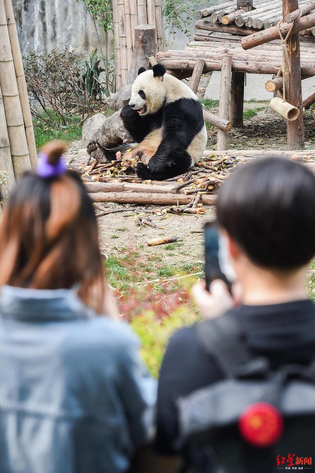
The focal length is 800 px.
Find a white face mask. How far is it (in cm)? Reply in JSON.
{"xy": [225, 259], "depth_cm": 155.5}
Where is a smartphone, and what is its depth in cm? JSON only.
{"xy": [213, 256], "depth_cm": 165.3}
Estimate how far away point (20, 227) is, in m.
1.50
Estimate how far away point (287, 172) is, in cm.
146.0
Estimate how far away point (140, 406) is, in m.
1.52
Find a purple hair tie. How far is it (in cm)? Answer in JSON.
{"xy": [49, 167], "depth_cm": 152.0}
